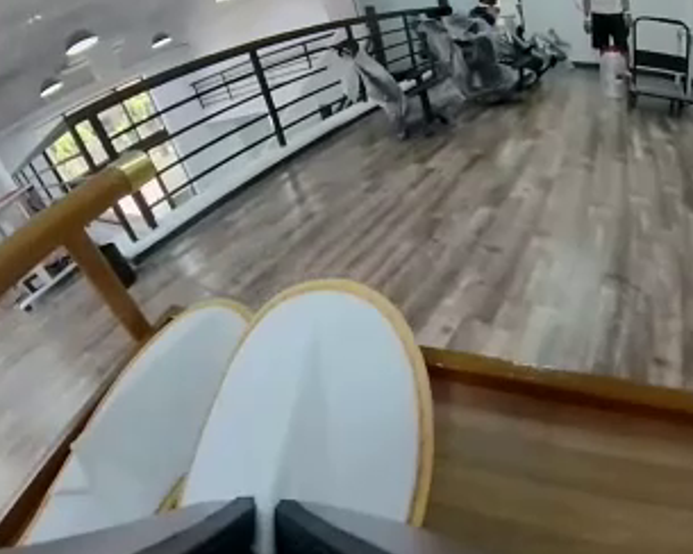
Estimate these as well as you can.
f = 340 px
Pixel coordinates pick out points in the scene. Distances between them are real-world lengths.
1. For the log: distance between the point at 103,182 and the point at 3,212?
about 256.4 centimeters
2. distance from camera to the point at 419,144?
about 255.9 centimeters
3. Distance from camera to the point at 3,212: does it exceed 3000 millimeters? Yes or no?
no
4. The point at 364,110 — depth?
about 360.8 centimeters
